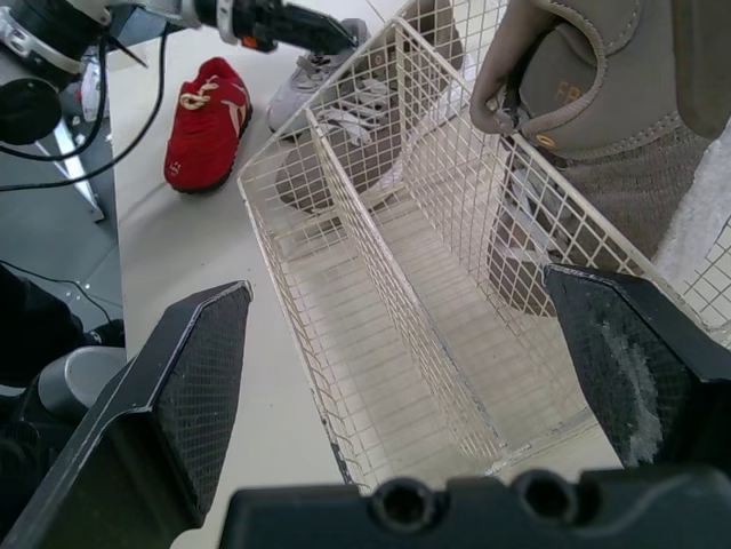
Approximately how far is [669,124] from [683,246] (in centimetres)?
7.0

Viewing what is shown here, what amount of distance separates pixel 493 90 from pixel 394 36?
12.3 cm

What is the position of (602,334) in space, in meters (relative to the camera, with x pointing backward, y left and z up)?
(-0.078, -0.041, -0.011)

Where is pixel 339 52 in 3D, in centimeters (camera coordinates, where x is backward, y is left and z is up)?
(-39.4, 2.6, 19.6)

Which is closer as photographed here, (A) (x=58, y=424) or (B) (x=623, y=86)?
(B) (x=623, y=86)

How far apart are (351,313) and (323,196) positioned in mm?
113

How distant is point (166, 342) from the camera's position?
0.224 ft

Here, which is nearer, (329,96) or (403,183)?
(329,96)

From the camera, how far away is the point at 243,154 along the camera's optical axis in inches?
19.13

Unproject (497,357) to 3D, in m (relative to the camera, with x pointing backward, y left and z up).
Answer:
(-0.338, -0.098, -0.064)

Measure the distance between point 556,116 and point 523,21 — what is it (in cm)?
3.7

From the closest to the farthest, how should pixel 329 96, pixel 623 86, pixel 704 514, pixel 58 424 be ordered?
1. pixel 704 514
2. pixel 623 86
3. pixel 329 96
4. pixel 58 424

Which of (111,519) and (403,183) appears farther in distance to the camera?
(403,183)

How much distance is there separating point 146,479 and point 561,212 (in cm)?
19.7

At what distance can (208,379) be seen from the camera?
0.075 meters

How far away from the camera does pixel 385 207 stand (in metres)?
0.427

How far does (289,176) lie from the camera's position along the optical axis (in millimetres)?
385

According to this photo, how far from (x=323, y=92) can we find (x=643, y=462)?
278mm

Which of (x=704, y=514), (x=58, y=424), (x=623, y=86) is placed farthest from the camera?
(x=58, y=424)

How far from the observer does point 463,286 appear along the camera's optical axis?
374 mm

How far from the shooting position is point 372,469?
301mm

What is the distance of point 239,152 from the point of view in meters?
0.487

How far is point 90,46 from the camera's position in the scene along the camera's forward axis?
0.368 metres
